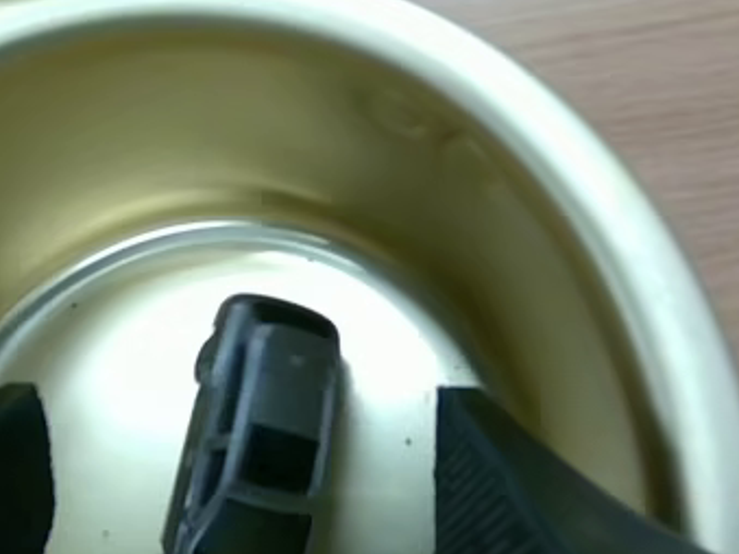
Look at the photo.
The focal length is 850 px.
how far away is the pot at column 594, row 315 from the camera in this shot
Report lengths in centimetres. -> 12.9 centimetres.
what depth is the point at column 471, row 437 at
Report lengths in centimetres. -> 10.7 centimetres.
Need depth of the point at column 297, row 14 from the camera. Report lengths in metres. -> 0.136 metres.
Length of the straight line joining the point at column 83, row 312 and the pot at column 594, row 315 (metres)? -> 0.115 metres.
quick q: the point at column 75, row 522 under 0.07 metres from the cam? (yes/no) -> No.
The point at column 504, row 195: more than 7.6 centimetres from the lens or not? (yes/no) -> Yes.
